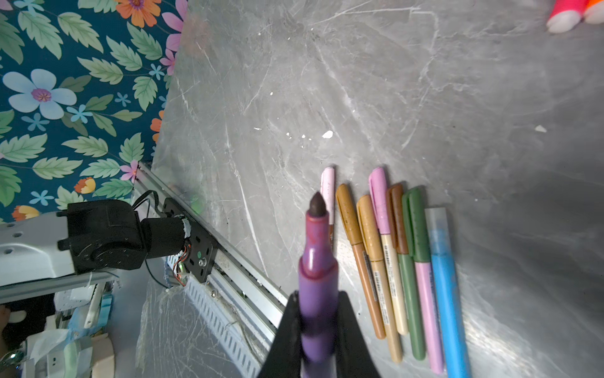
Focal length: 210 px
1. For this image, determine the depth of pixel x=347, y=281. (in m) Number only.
0.222
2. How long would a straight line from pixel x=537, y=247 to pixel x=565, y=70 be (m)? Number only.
0.117
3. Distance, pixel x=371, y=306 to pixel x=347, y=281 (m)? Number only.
0.033
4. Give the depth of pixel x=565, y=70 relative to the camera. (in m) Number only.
0.146
